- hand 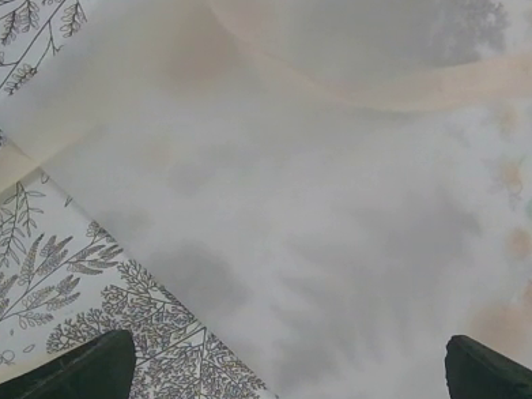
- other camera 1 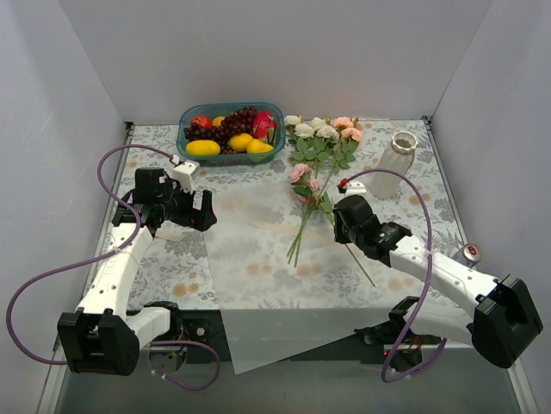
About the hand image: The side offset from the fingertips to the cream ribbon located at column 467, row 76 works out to 10 cm to the right.
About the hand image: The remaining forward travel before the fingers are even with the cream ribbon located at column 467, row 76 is 21 cm.
